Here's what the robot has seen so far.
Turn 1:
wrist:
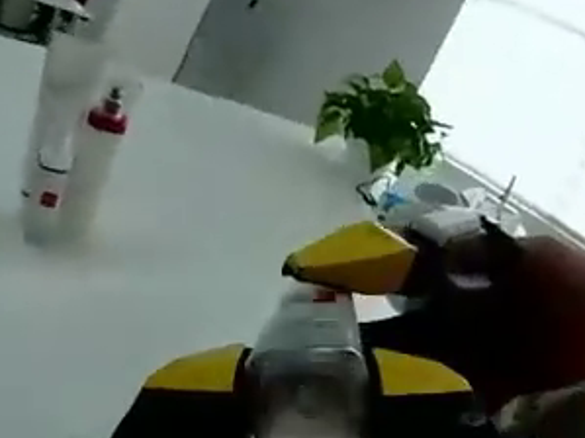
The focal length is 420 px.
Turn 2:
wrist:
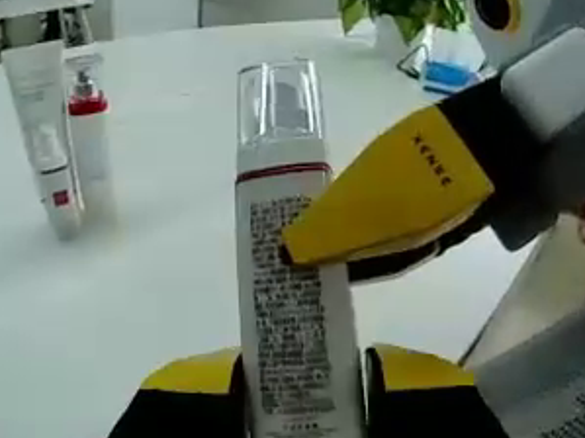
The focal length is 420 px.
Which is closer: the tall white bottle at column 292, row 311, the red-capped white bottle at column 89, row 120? tall white bottle
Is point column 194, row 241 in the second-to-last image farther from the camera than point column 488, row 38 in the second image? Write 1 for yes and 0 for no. 1
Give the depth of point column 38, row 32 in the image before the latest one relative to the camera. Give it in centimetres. 354.4
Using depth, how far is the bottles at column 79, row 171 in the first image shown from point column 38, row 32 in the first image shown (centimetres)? 454.1
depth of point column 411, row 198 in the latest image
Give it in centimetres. 8.5
